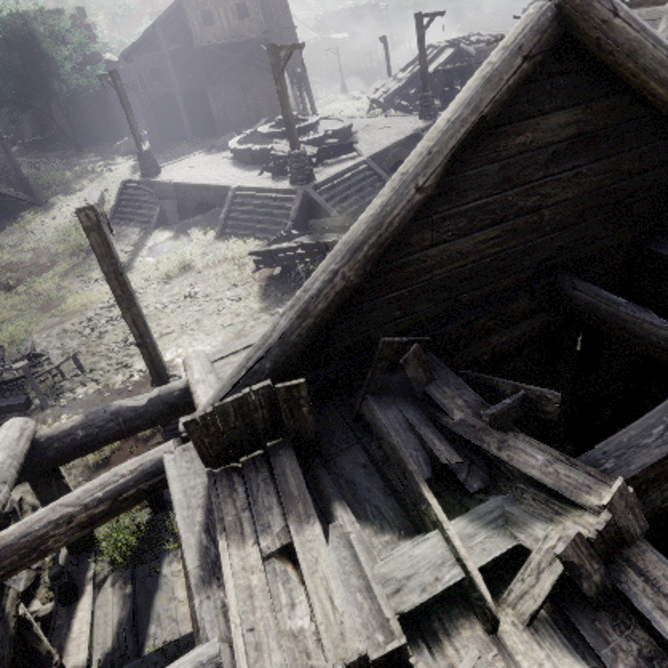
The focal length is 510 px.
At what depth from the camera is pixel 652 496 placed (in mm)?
4089

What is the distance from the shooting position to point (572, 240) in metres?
6.15

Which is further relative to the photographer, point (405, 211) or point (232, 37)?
point (232, 37)

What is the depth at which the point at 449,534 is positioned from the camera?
12.1ft

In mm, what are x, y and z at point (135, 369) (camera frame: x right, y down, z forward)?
(-4882, 831, 13161)

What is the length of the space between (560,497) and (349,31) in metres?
85.9

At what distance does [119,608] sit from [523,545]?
6113mm

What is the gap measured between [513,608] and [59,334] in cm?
1550

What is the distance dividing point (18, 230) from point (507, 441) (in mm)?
29006

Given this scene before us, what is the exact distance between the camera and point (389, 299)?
18.2ft

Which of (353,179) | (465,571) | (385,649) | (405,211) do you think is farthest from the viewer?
(353,179)

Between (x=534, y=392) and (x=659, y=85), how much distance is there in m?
3.07

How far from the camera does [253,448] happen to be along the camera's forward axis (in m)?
4.71

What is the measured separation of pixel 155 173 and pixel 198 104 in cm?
2010

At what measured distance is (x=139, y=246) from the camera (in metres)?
21.2

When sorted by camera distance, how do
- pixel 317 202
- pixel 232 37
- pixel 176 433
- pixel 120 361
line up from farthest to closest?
pixel 232 37, pixel 317 202, pixel 120 361, pixel 176 433

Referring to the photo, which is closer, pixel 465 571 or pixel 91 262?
pixel 465 571

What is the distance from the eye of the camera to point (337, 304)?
5.04 meters

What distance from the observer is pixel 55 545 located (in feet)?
16.5

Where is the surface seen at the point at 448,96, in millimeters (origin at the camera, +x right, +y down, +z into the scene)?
(8526, -17643, 36151)

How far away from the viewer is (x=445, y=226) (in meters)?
5.39

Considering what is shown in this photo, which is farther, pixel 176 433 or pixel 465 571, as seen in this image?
pixel 176 433

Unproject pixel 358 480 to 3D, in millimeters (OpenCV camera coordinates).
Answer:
(234, 1257, 4567)
